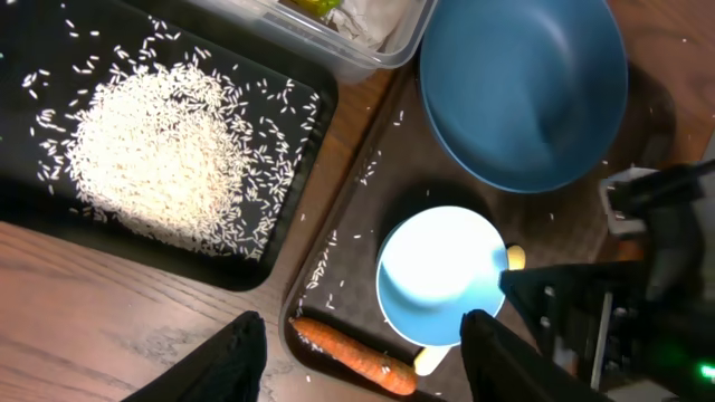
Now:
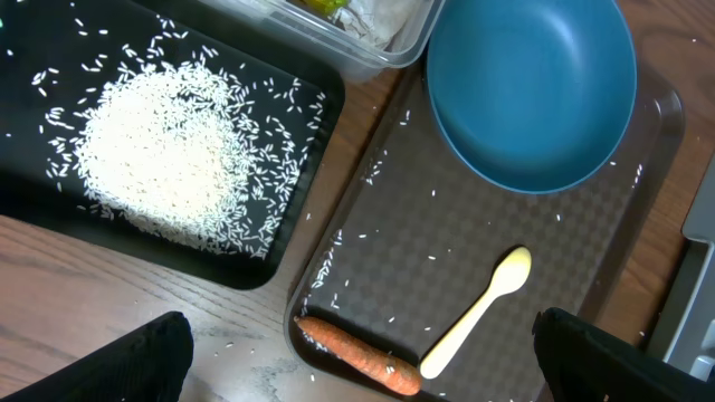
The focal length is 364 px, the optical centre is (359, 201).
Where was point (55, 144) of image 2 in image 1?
[46, 146]
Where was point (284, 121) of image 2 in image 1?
[278, 122]
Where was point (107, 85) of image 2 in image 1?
[99, 87]
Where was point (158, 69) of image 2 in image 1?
[150, 71]
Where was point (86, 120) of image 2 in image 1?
[78, 122]
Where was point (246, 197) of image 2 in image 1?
[240, 198]
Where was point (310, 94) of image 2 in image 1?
[303, 95]
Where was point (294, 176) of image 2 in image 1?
[288, 178]
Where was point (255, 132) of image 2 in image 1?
[248, 133]
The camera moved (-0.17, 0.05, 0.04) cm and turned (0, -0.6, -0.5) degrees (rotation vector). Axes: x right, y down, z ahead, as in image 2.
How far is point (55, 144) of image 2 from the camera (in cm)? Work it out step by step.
In image 1: (46, 146)
Lens distortion: small
Corrected for the turn = (46, 146) rotated by (0, 0.6, 0.5) degrees = (53, 144)
Parallax in x = 53 - 55 = -2 px, too small to triangulate
Estimated depth ≈ 27.7 cm
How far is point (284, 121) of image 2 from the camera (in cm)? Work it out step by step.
In image 1: (278, 122)
Lens distortion: small
Corrected for the turn = (278, 122) rotated by (0, 0.6, 0.5) degrees = (283, 121)
Parallax in x = 283 - 284 = -1 px, too small to triangulate
Estimated depth ≈ 31.2 cm
